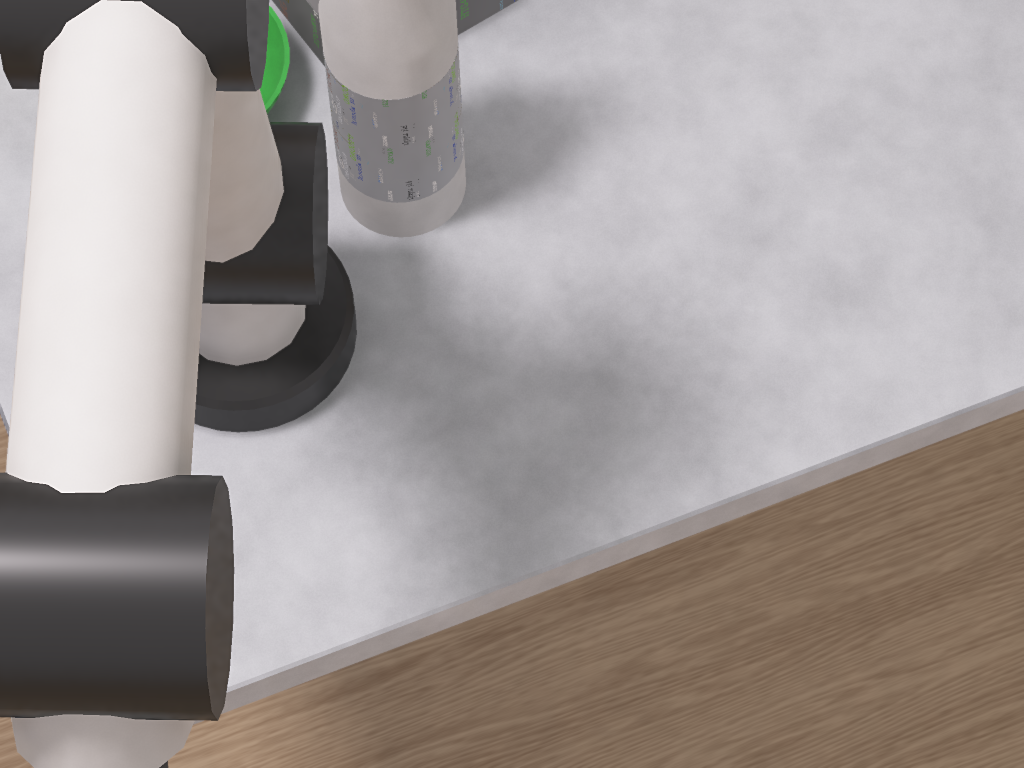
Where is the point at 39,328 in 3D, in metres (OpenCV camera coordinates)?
(-0.196, -0.023, 1.310)

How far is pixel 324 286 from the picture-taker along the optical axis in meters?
1.83

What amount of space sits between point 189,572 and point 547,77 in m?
0.76

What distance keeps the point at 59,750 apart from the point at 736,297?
679 mm

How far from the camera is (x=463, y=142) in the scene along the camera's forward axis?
1863 millimetres

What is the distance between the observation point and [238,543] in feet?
5.90

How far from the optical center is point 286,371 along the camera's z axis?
180.9 cm

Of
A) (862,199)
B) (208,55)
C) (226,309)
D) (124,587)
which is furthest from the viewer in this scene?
(862,199)

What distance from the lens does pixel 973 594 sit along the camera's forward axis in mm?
2670

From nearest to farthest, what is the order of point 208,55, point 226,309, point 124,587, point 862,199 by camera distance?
1. point 124,587
2. point 208,55
3. point 226,309
4. point 862,199

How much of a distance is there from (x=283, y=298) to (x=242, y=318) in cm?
5.2

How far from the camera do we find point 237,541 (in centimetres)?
179.8

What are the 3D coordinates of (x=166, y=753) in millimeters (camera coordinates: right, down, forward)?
(-144, 154, 1319)

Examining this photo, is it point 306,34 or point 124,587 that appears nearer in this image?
point 124,587

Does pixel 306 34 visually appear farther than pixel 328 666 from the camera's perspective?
Yes

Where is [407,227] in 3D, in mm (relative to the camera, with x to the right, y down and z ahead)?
(-62, -93, 1880)

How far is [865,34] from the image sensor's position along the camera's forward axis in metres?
1.95

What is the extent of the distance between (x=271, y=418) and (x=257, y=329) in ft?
0.20

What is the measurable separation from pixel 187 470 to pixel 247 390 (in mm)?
490

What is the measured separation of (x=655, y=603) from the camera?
267.1 centimetres

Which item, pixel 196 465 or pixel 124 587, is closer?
pixel 124 587

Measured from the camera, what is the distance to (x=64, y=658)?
1.26 m

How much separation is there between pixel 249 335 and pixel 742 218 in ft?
1.03
